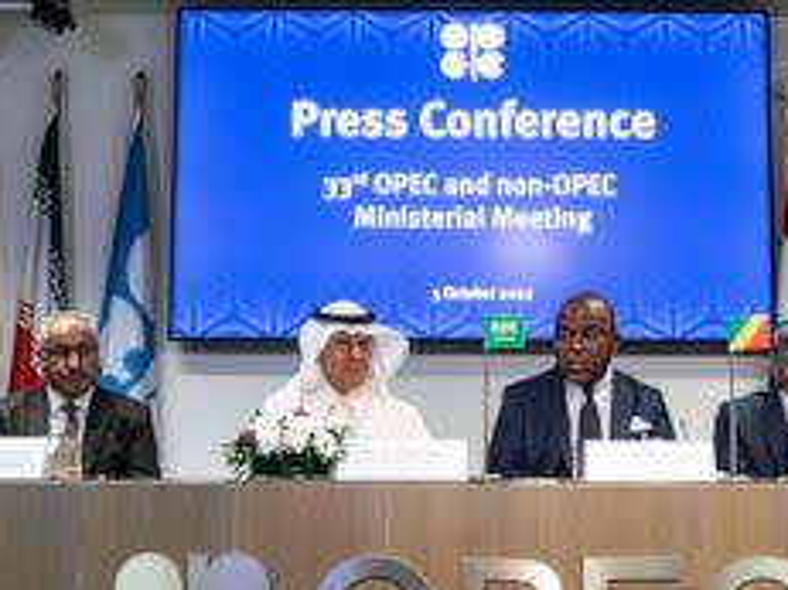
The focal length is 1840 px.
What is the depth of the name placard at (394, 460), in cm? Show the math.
Opposite edges: (337, 462), (469, 462)
Real size ≈ 26.4 cm
Size in the image = 469 − 337 = 132 px
Depth = focal length × real size ÷ size in the image = 1840 × 26.4 ÷ 132 = 368.0 cm
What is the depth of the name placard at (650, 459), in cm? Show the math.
Opposite edges: (583, 461), (714, 461)
Real size ≈ 25.5 cm
Size in the image = 714 − 583 = 131 px
Depth = focal length × real size ÷ size in the image = 1840 × 25.5 ÷ 131 = 358.2 cm
